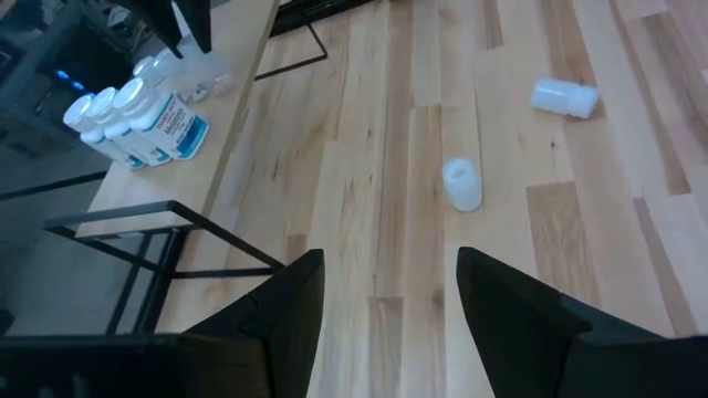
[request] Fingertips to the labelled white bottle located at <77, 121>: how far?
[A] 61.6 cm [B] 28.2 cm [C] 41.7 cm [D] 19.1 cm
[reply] C
